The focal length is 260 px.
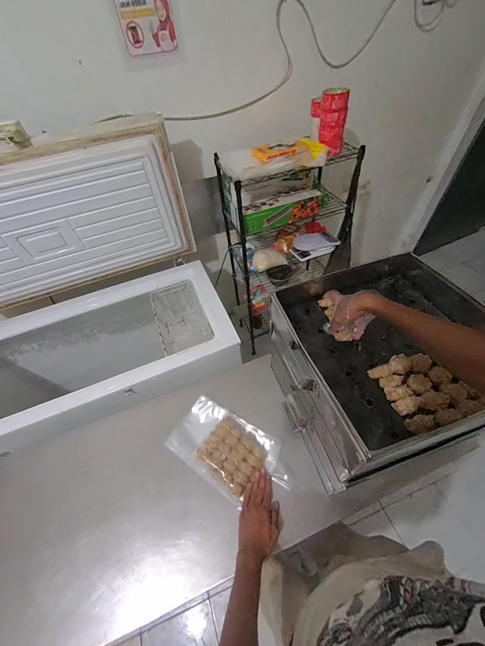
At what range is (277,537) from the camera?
0.603 meters

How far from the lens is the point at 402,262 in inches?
27.31

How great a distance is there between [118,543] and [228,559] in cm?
29.7

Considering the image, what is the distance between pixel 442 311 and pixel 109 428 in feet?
3.401

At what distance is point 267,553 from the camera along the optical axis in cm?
55.0

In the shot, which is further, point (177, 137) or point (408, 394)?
point (177, 137)

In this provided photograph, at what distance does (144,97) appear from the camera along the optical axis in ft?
3.150

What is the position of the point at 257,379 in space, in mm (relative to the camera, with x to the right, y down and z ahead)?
(50, 192, 873)

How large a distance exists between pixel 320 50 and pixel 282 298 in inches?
41.70

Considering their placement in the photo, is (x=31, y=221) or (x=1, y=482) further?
(x=31, y=221)

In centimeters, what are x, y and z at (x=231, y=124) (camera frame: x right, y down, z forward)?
(-4.8, -84.3, 109.0)

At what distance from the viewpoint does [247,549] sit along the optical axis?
21.78 inches

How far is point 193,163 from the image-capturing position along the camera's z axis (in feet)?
3.921

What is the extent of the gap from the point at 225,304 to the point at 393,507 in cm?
148.0

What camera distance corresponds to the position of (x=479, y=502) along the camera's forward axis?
3.916 feet

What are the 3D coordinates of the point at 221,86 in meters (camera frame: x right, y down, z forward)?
(-0.083, -0.919, 0.994)

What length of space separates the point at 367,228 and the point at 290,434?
1842 millimetres

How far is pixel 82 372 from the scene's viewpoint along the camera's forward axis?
133.6 centimetres

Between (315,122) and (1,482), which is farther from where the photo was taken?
(315,122)

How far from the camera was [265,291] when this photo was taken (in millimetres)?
1517

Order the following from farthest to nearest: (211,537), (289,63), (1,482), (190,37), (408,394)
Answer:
1. (289,63)
2. (190,37)
3. (1,482)
4. (211,537)
5. (408,394)

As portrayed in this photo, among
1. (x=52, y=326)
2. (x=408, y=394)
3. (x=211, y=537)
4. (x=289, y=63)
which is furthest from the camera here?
(x=52, y=326)

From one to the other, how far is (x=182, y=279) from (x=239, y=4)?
993 mm
